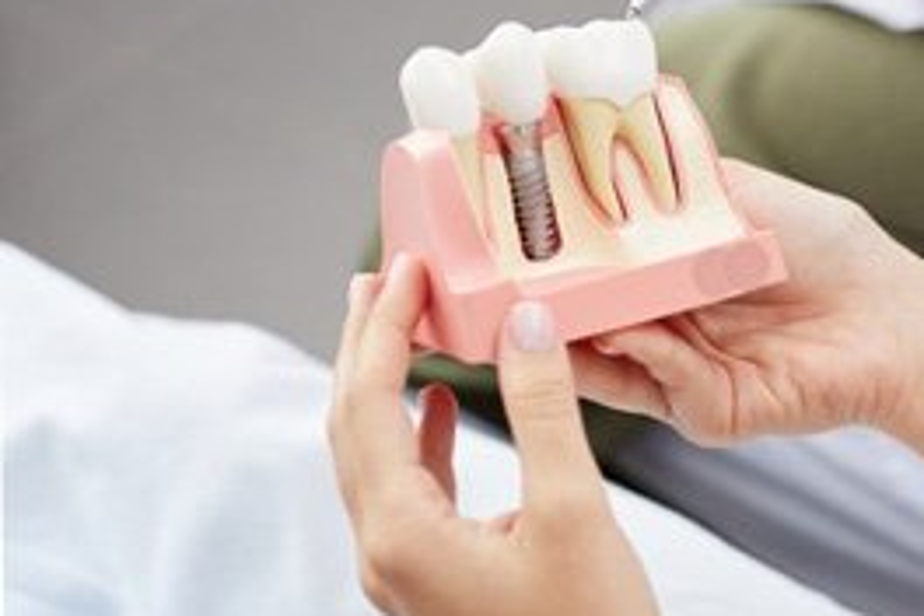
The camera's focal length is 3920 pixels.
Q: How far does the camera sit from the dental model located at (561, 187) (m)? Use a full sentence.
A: The dental model located at (561, 187) lies at roughly 1.124m from the camera.
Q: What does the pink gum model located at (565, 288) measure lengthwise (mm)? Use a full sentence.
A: The longest measurement of the pink gum model located at (565, 288) is around 112mm.
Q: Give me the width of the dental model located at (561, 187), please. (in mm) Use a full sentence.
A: The dental model located at (561, 187) measures 113mm across.
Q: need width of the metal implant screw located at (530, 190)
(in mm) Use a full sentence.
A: The estimated width of the metal implant screw located at (530, 190) is 11mm.
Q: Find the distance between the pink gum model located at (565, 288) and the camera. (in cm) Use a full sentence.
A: The pink gum model located at (565, 288) has a depth from the camera of 109.2cm.
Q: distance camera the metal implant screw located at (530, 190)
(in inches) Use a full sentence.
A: The depth of the metal implant screw located at (530, 190) is 43.8in.
